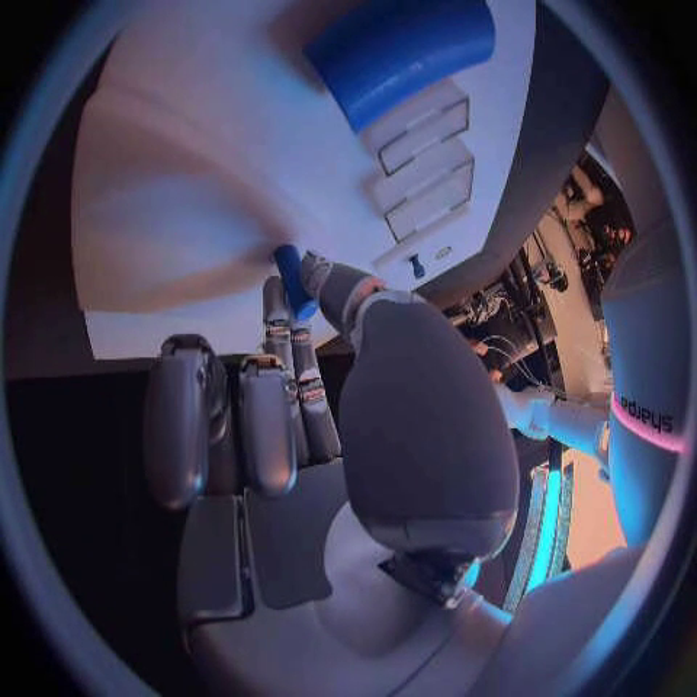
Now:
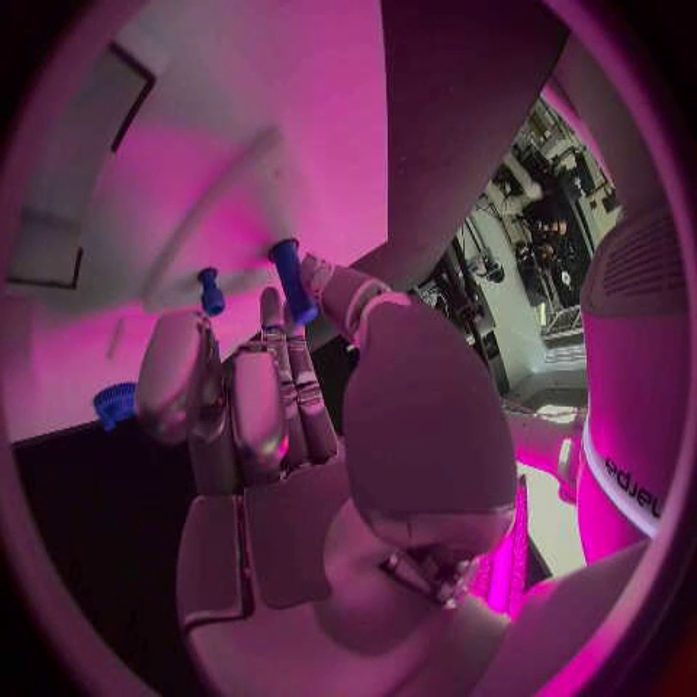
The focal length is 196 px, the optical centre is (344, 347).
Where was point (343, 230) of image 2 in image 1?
[465, 243]
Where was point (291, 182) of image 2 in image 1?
[460, 222]
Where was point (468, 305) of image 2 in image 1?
[531, 307]
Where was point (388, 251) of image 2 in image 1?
[479, 257]
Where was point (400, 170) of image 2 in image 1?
[498, 215]
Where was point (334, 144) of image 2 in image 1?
[479, 208]
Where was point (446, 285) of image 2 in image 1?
[513, 289]
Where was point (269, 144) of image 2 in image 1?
[462, 208]
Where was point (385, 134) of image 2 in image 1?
[497, 202]
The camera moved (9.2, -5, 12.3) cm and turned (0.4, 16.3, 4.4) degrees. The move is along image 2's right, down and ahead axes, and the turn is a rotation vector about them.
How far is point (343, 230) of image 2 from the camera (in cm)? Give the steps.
In image 1: (465, 243)
Lens distortion: too large to triangulate
Estimated depth ≈ 15.0 cm
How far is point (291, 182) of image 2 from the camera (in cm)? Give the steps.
In image 1: (460, 222)
Lens distortion: too large to triangulate
Estimated depth ≈ 8.4 cm
